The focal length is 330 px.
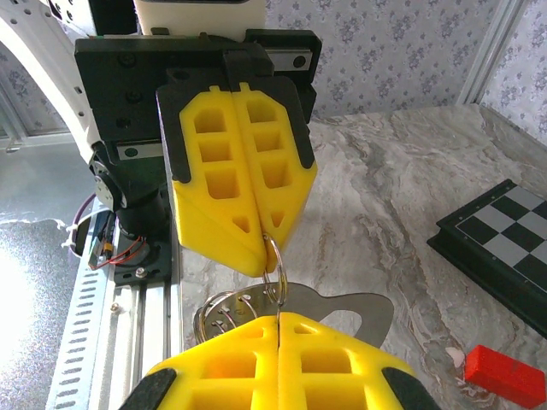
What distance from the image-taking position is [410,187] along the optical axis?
56.7 cm

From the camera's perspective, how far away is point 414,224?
504mm

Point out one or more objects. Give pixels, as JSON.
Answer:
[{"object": "keyring", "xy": [273, 266]}]

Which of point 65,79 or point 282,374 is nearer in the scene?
point 282,374

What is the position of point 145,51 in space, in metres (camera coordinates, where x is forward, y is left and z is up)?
(0.121, 0.047, 0.056)

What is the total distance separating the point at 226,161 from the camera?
0.364 feet

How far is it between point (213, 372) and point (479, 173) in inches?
25.92

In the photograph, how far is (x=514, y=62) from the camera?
2.392ft

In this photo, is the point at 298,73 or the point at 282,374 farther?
the point at 298,73

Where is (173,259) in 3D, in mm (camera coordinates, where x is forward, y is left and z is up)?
(449, 137, -73)

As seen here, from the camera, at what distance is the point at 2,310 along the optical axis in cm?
39.1

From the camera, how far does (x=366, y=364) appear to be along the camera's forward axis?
6.5 centimetres

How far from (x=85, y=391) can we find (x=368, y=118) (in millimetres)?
681

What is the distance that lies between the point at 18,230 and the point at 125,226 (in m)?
0.175

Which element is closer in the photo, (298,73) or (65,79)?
(298,73)

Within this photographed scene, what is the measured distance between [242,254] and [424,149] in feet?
2.076

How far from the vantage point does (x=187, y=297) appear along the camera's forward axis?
40.8 cm

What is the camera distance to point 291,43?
0.150m
